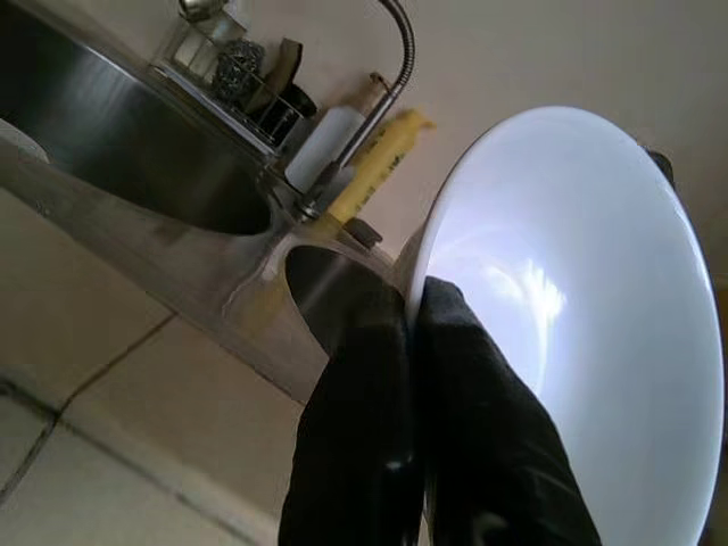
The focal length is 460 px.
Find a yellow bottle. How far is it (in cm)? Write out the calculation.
Location: (380, 158)
Edge pixels: (331, 215), (420, 113)
Span in pixels = √((420 − 331)² + (215 − 113)²) = 135 px
Physical span ≈ 18.8 cm
Depth = focal length × physical span ÷ span in pixels = 460 × 18.8 ÷ 135 = 64.1 cm
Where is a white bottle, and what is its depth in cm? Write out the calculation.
Location: (342, 120)
Edge pixels: (293, 184), (377, 74)
Span in pixels = √((377 − 293)² + (184 − 74)²) = 138 px
Physical span ≈ 18.4 cm
Depth = focal length × physical span ÷ span in pixels = 460 × 18.4 ÷ 138 = 61.3 cm
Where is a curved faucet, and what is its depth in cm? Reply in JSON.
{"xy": [337, 175], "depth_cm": 56.6}
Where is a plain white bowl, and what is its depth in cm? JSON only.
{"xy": [562, 233], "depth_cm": 16.4}
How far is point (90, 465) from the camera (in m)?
0.135
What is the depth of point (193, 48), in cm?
60.9
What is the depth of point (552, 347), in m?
0.173
